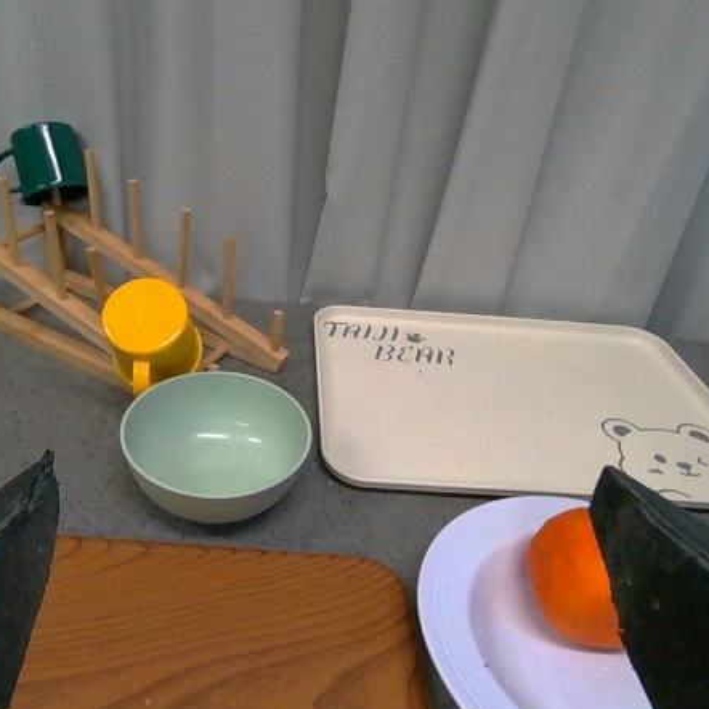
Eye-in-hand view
### If the robot clears objects from left to right in the image, which does it pick first, the yellow cup or the orange at 570,583?
The yellow cup.

### If the wooden rack at 66,294 were shoved to the right across the picture, would it head toward the edge or the middle?
The middle.

### Pulling a string tight with the orange at 570,583 as the anchor and the yellow cup as the far end, which way does it stretch in the image, right or left?
Left.

